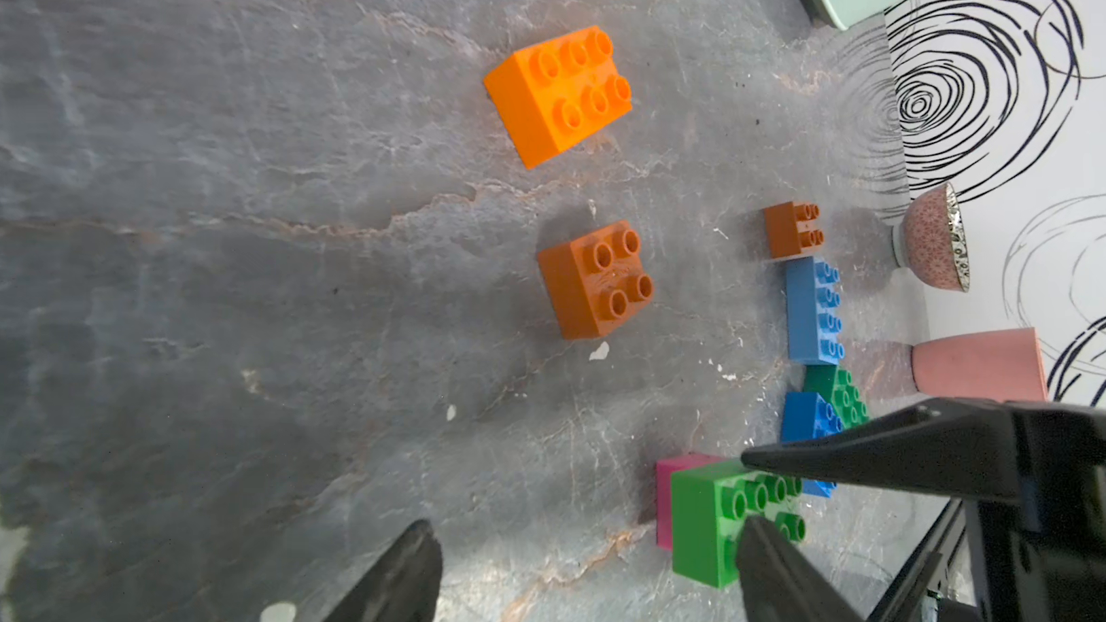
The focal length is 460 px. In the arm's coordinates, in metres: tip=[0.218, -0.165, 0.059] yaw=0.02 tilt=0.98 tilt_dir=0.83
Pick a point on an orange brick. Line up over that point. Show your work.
Orange brick: at (561, 92)
Where the gripper would land: (458, 488)
Gap right in the image ≈ 0.023 m
Gap up in the image ≈ 0.118 m
Image right, in the arm's axes = (cos(yaw), sin(yaw)) = (cos(0.02), sin(0.02)) = (1.000, 0.020)
Image up, in the arm's axes = (-sin(yaw), cos(yaw)) = (-0.020, 1.000)
Move = gap right * image right + gap up * image up = 0.023 * (1.000, 0.020) + 0.118 * (-0.020, 1.000) = (0.021, 0.118) m
Goal = tip + move = (0.218, -0.165) + (0.021, 0.118) = (0.239, -0.047) m
Distance to move = sqrt(0.021^2 + 0.118^2) = 0.120 m
Lined up before the move (within 0.02 m)? 0.120 >= 0.02, so no
